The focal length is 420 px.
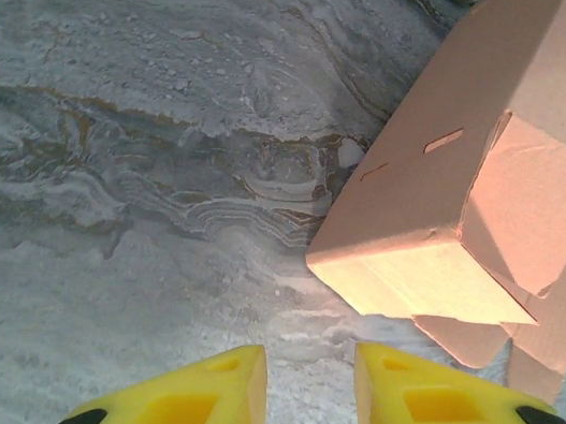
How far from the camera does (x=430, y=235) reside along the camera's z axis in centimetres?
12.1

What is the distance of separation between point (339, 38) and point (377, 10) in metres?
0.046

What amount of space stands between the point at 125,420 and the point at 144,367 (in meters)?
0.107

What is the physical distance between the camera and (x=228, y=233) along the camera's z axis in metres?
0.190

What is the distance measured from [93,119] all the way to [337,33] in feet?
0.499

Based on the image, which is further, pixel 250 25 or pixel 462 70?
pixel 250 25

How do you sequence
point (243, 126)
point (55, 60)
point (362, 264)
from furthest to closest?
point (243, 126)
point (55, 60)
point (362, 264)

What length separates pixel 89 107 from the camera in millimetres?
180

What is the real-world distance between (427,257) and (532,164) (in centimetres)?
4.2

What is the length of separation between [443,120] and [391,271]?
66 millimetres

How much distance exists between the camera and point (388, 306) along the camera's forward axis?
0.578 feet

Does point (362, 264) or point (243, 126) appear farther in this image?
point (243, 126)

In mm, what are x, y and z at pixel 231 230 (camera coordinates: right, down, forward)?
(-23, 8, 191)

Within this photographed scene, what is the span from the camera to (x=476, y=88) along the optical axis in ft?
0.525

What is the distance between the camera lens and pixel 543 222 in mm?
120

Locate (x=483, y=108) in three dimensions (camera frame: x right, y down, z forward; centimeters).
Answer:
(6.9, -3.5, 14.1)

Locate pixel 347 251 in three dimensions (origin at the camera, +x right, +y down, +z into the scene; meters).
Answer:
(0.025, 0.015, 0.163)

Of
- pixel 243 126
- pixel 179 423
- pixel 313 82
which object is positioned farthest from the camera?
pixel 313 82

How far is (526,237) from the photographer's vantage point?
0.395ft

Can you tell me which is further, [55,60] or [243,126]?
[243,126]

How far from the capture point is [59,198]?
16.6 cm

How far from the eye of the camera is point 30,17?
0.590 feet

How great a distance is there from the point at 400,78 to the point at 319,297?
0.154 m
